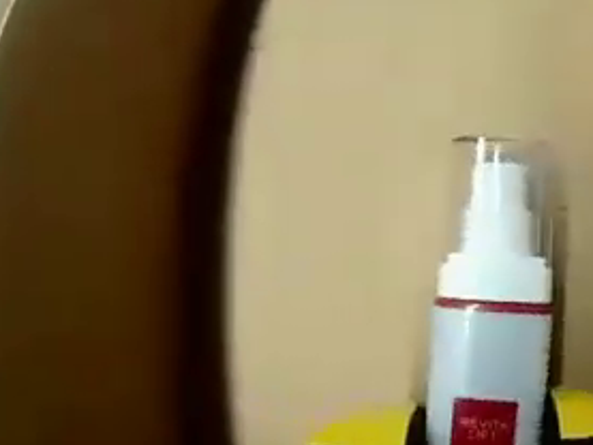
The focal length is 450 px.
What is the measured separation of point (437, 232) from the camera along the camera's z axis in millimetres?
125

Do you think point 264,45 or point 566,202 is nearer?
point 566,202

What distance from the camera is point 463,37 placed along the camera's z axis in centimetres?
12.8

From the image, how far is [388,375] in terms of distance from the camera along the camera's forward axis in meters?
0.127

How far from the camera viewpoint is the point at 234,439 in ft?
0.480

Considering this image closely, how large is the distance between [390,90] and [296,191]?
0.043 meters

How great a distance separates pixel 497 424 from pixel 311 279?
0.230ft

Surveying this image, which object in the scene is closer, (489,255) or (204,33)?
(489,255)

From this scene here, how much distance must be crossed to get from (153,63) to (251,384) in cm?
10.5

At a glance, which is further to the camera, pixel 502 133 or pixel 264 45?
pixel 264 45

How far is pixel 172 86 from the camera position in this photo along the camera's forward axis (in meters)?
0.144

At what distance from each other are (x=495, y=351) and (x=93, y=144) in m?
0.117

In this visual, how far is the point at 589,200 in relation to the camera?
0.108 m

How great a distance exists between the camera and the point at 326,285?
0.137 m

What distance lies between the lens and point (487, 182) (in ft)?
0.351

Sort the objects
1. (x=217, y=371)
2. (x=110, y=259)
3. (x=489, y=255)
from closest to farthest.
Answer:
(x=489, y=255) < (x=110, y=259) < (x=217, y=371)

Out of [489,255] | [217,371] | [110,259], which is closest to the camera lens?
[489,255]

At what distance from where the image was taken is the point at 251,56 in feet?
0.520

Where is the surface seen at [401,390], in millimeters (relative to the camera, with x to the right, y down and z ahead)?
(28, 49, 125)

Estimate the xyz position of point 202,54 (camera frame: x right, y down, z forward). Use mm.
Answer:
(-37, -57, 154)

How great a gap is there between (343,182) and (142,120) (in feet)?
0.220

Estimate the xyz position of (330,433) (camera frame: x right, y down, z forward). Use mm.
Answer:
(4, 46, 94)

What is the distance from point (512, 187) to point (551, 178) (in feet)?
0.067
